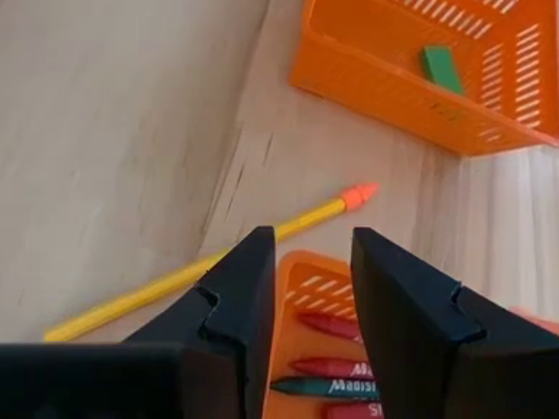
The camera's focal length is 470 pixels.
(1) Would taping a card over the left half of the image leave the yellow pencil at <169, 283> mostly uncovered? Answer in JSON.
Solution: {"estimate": "no"}
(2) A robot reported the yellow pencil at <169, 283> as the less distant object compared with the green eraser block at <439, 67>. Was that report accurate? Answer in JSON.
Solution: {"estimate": "yes"}
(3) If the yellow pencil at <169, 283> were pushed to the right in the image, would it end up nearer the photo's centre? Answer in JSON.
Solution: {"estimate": "yes"}
